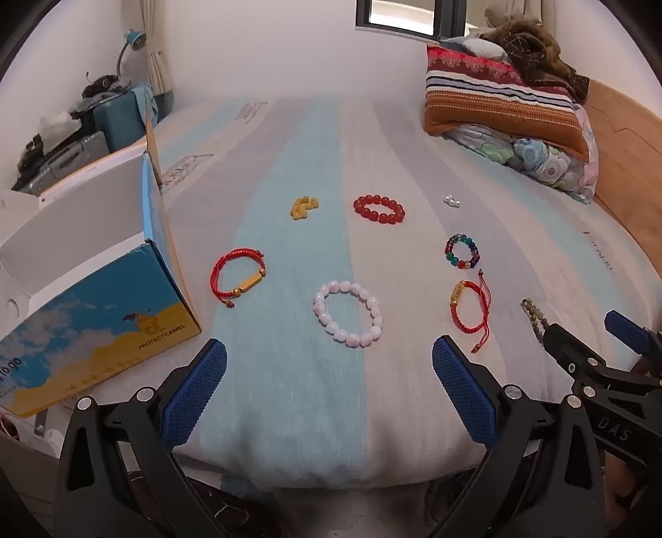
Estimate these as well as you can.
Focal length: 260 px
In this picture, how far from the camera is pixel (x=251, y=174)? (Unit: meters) 0.453 meters.
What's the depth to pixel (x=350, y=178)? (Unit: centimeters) 45.5 centimeters.
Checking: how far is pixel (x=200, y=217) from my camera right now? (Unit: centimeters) 34.3 centimeters.
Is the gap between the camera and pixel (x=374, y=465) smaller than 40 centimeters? Yes.
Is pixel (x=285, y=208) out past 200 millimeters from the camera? Yes.
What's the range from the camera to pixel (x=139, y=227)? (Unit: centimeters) 30.8 centimeters.
